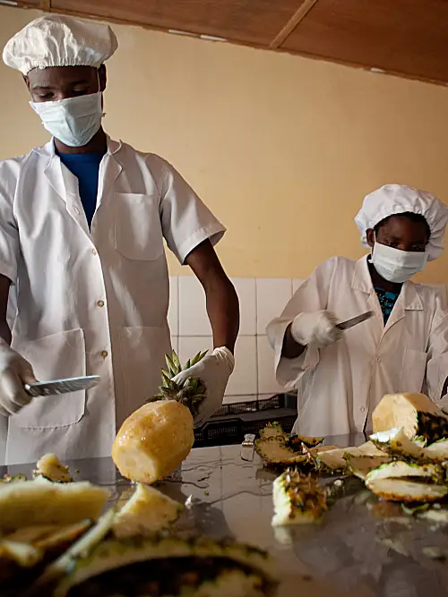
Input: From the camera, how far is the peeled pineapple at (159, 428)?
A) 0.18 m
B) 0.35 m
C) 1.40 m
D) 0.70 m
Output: C
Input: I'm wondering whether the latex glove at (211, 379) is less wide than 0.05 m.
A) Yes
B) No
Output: B
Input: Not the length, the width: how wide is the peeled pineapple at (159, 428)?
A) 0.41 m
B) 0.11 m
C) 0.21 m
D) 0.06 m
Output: B
